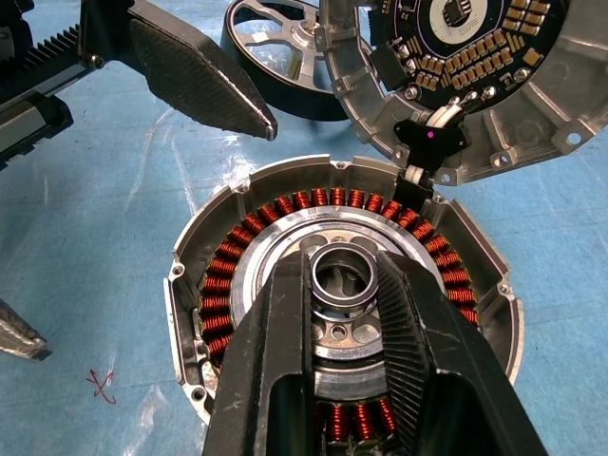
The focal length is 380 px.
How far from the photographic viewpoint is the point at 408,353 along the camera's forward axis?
0.069m

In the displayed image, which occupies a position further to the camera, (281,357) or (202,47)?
(202,47)

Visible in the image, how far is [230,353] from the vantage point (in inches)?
2.56

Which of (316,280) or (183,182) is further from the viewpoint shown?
(183,182)

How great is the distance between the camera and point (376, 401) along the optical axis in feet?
0.284

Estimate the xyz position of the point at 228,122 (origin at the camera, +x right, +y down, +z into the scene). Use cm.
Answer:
(-2.2, -3.3, 11.2)

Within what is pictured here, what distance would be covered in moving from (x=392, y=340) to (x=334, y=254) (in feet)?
0.105

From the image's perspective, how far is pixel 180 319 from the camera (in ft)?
0.310

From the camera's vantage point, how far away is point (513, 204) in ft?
0.528

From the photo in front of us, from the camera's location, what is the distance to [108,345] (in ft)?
0.399

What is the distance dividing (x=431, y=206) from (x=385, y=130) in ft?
0.097

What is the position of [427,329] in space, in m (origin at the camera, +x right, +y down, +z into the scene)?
(0.022, 0.017, 0.065)

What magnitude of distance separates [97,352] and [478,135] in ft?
0.441

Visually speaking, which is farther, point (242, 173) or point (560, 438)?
point (242, 173)

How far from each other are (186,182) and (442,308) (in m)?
0.126

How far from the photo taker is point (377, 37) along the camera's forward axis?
115mm

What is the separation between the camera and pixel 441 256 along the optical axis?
113 millimetres

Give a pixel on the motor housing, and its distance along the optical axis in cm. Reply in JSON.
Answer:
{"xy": [342, 313], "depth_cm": 9.5}
